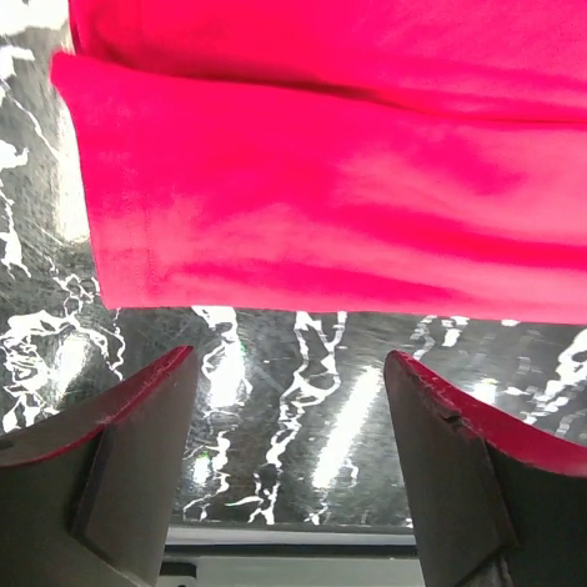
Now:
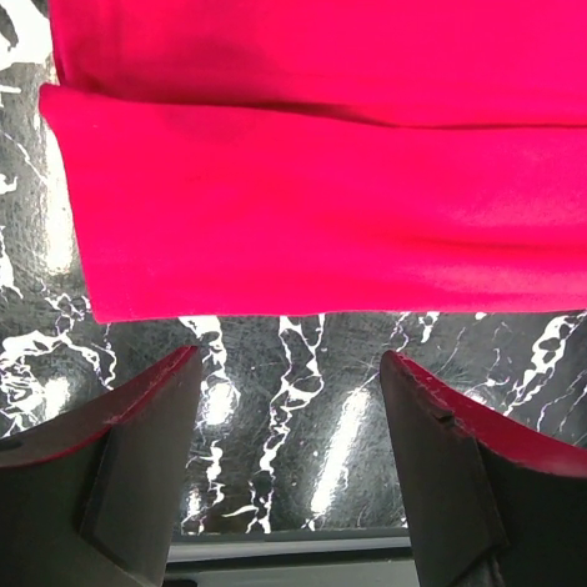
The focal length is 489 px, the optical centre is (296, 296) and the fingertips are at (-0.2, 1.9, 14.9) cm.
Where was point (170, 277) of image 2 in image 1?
[184, 265]
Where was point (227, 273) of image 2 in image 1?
[244, 264]
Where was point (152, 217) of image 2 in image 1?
[168, 201]
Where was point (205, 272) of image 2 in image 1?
[221, 262]
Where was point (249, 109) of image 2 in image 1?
[276, 87]
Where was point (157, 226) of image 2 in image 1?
[172, 211]
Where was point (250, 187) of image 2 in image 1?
[273, 175]
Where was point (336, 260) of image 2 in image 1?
[360, 257]
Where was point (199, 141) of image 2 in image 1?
[221, 122]
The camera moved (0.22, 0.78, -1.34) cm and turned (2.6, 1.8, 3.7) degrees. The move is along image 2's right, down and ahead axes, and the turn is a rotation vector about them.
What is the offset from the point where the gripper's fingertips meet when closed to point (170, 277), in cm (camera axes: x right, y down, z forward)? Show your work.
In image 1: (184, 265)
Lens distortion: small
Without the rotation = (184, 265) rotated by (-2.6, -1.8, -3.7) degrees = (167, 295)
Disparity in y = 295 - 277 = 18 px
Pixels from centre = 295 - 296 = -1 px
Depth = (focal length × move down - pixels from centre × move ahead) / disparity = (489 × 0.78 - (-1) × (-1.34)) / 18 = (381.42 - 1.34) / 18 = 380.08 / 18 = 21.1 cm
Right of the camera = (x - centre x) × depth / focal length = (170 - 296) × 21.1 / 489 = -5.4 cm
Down from the camera = (y - centre y) × depth / focal length = (277 - 296) × 21.1 / 489 = -0.8 cm
Offset = (right, down, depth) - fingertips = (-5.4, -0.8, 21.1) - (-0.2, 1.9, 14.9) = (-5.2, -2.7, 6.2) cm
Between the fingers? no
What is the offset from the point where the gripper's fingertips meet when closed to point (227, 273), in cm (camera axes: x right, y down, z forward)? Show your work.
In image 1: (244, 264)
Lens distortion: small
Without the rotation = (244, 264) rotated by (-2.6, -1.8, -3.7) degrees = (227, 290)
Disparity in y = 290 - 273 = 17 px
Pixels from centre = 290 - 296 = -6 px
Depth = (focal length × move down - pixels from centre × move ahead) / disparity = (489 × 0.78 - (-6) × (-1.34)) / 17 = (381.42 - 8.04) / 17 = 373.38 / 17 = 22.0 cm
Right of the camera = (x - centre x) × depth / focal length = (227 - 296) × 22.0 / 489 = -3.1 cm
Down from the camera = (y - centre y) × depth / focal length = (273 - 296) × 22.0 / 489 = -1.0 cm
Offset = (right, down, depth) - fingertips = (-3.1, -1.0, 22.0) - (-0.2, 1.9, 14.9) = (-2.9, -2.9, 7.1) cm
Between the fingers? no
